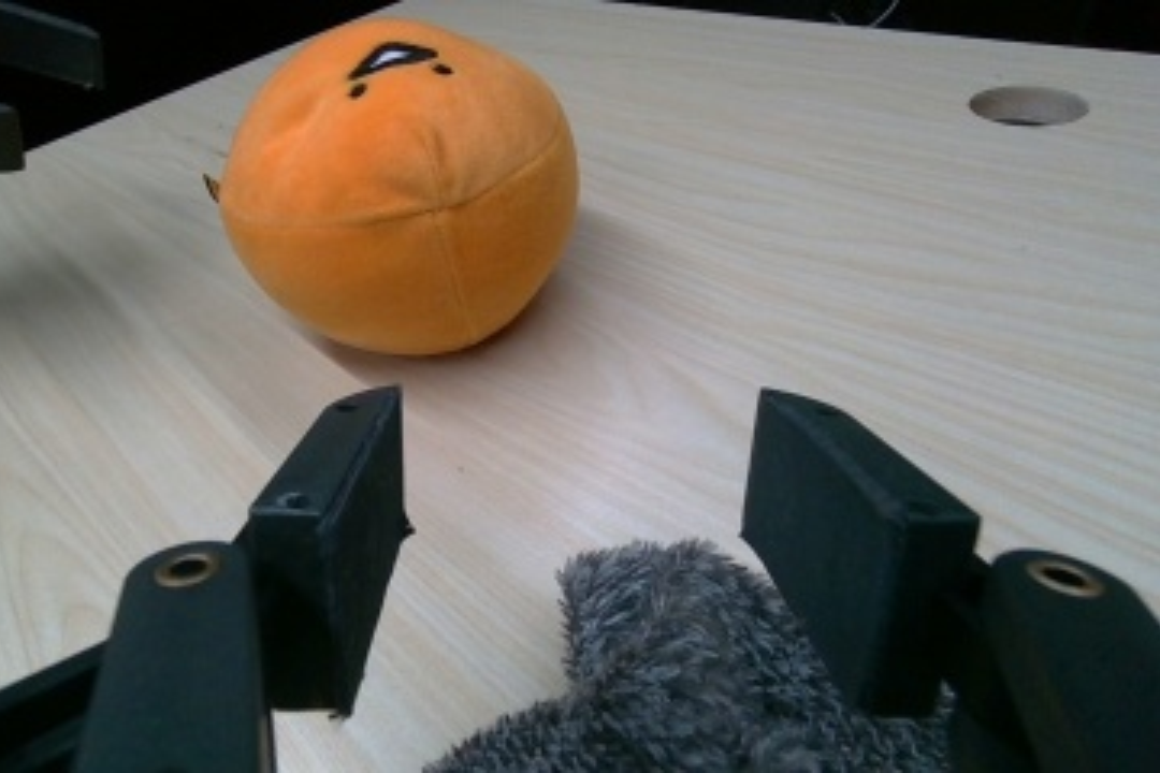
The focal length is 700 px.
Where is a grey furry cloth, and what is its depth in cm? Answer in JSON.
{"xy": [700, 694], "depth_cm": 11.9}
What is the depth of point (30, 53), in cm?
29.8
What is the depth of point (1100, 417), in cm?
20.2
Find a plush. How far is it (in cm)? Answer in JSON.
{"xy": [397, 188], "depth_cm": 20.4}
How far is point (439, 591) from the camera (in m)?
0.193
